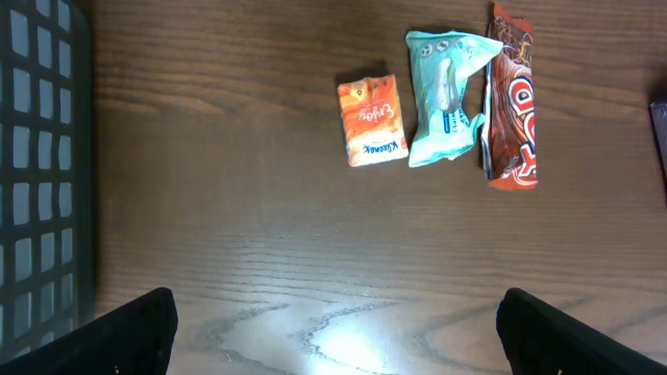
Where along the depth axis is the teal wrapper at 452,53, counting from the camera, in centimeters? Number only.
28.4
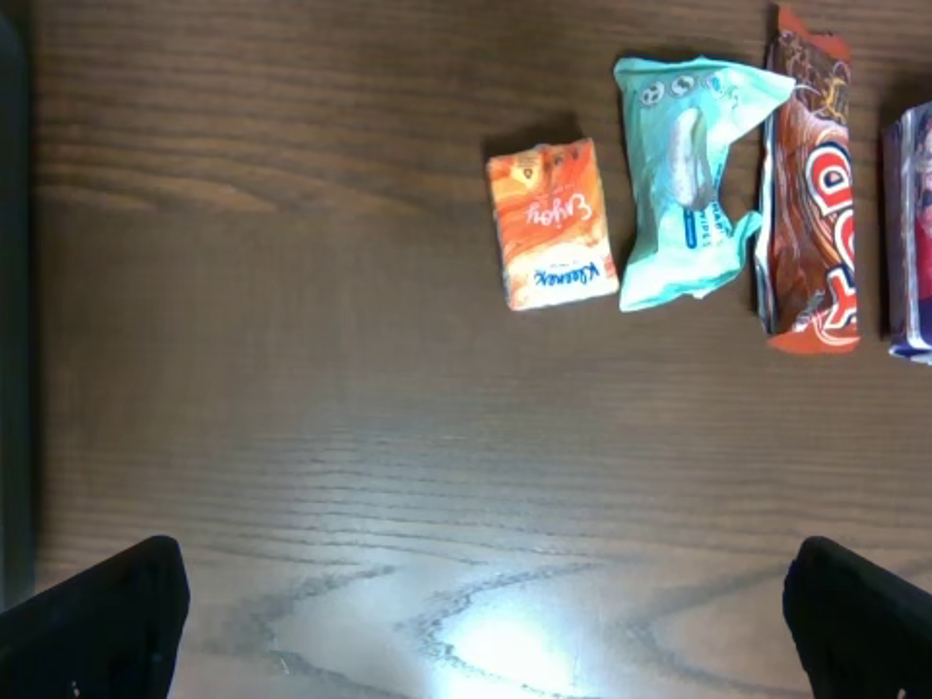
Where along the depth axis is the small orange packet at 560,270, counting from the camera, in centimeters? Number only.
29.1
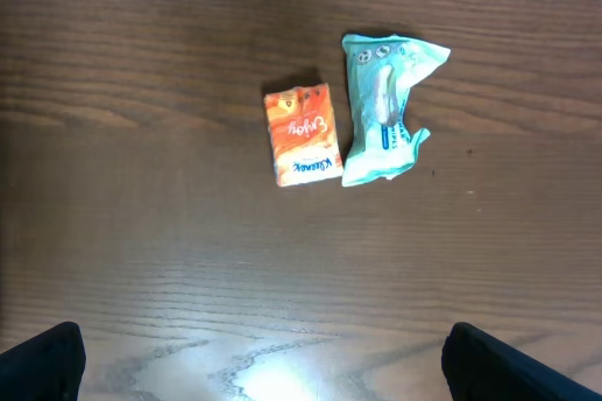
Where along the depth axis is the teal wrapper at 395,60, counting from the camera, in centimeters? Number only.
28.4
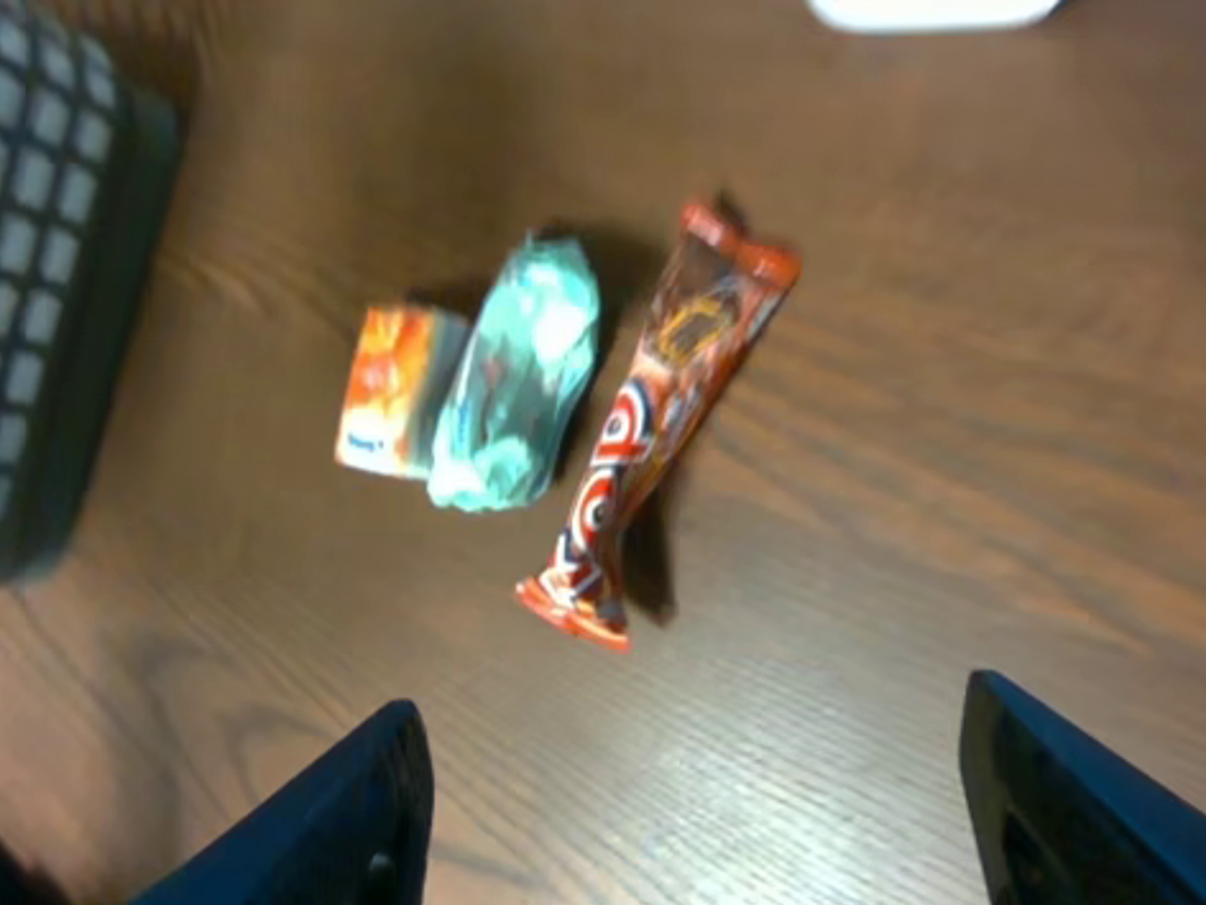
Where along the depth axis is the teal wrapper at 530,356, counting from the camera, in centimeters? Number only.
33.1
